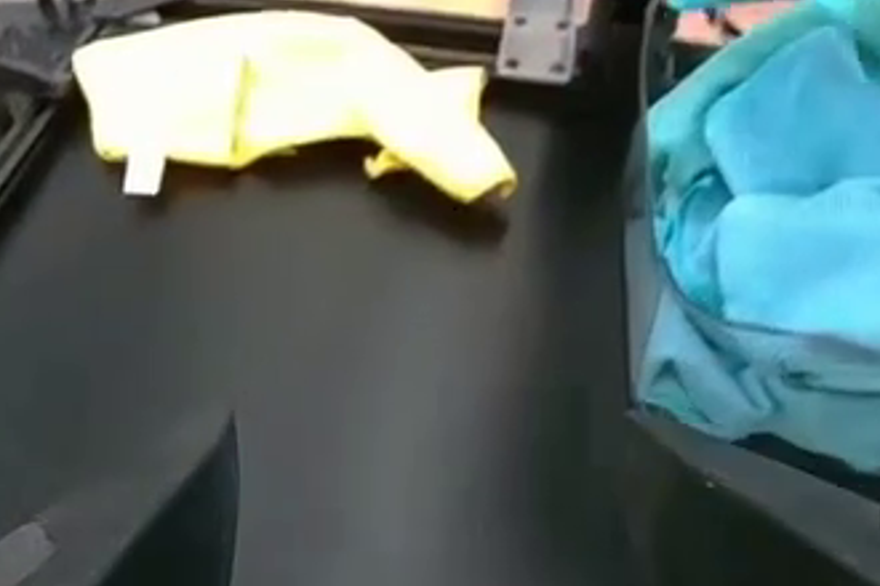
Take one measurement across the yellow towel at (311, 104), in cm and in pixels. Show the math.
True size ≈ 25.5 cm
Opposite edges: (82, 99), (477, 108)
Size in the image = sqrt((477 - 82)^2 + (108 - 99)^2) = 395 px
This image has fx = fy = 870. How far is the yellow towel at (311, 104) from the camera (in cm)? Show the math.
Depth = focal length * true size / size in the image = 870 * 25.5 / 395 = 56.2 cm
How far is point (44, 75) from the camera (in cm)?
56.7
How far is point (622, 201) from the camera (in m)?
0.523
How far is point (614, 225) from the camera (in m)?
0.511
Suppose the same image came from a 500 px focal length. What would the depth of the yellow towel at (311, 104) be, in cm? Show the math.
Depth = focal length * true size / size in the image = 500 * 25.5 / 395 = 32.3 cm
